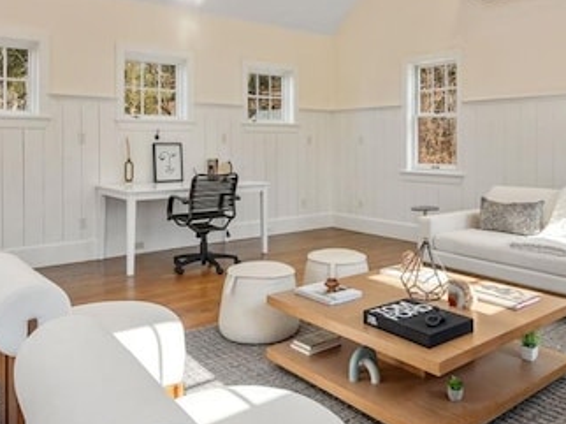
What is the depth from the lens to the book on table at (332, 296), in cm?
278.6
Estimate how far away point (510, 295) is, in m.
2.77
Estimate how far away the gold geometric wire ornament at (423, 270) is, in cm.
295.3
